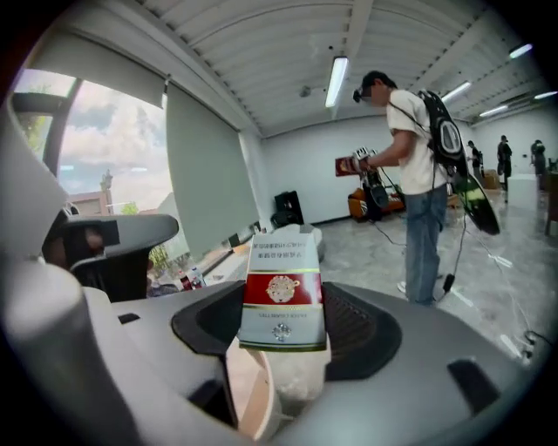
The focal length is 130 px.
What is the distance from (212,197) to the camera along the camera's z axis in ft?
4.492

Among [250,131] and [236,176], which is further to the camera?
[250,131]

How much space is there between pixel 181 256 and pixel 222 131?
1894 millimetres

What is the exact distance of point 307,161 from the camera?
3.111 metres

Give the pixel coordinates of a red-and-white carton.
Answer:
(282,300)

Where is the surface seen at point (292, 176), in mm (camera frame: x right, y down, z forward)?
(250, -1125, 3236)

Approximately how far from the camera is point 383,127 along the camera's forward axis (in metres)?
2.576

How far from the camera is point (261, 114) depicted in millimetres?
2346

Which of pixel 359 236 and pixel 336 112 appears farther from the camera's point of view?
pixel 336 112

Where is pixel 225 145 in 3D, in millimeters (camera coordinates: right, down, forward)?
(-890, -1179, 1791)

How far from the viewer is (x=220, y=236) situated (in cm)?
137.3

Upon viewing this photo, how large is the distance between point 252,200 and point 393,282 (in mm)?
2364

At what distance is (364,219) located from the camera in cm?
270.3

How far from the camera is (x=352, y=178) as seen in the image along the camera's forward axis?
2998mm

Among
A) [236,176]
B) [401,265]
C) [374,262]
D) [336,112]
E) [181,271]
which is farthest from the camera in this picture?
[336,112]

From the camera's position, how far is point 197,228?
3.557ft

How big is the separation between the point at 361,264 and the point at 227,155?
233.8cm

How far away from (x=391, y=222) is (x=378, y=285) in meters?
1.807
